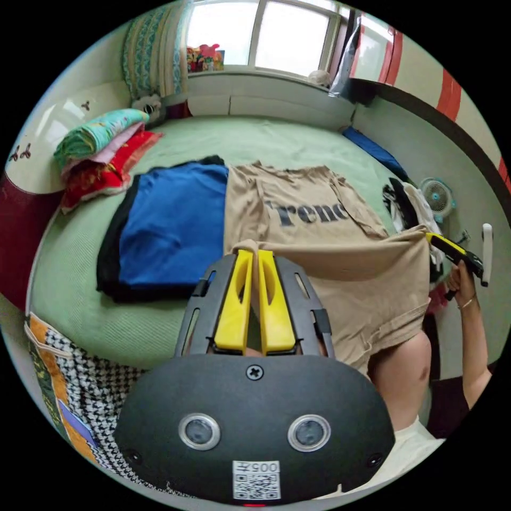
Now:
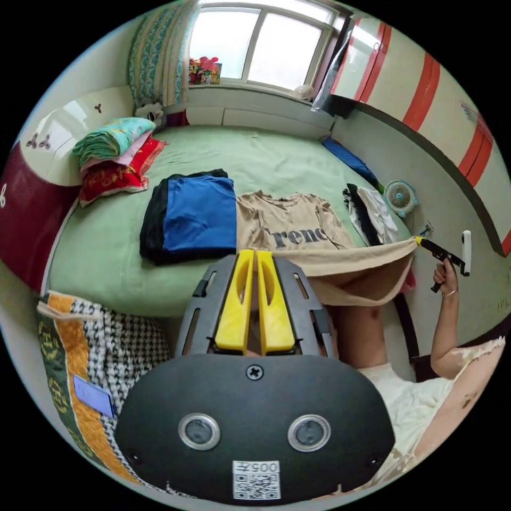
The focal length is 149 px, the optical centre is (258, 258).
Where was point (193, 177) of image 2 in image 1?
[175, 168]
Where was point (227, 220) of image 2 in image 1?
[213, 233]
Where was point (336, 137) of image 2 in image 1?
[358, 127]
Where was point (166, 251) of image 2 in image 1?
[125, 284]
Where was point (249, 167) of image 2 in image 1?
[258, 155]
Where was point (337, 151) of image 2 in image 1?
[362, 143]
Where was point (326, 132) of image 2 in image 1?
[346, 122]
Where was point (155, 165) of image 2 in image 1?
[144, 159]
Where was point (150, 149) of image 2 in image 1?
[139, 143]
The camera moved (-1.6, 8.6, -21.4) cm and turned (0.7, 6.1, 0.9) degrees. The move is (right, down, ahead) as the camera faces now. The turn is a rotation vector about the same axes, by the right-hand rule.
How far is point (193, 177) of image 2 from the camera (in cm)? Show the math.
Same point in image 1: (175, 168)
Lens distortion: too large to triangulate
Depth by eye: about 55.4 cm
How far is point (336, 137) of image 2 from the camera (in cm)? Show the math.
Same point in image 1: (358, 127)
Lens distortion: too large to triangulate
Depth by eye: about 142.7 cm
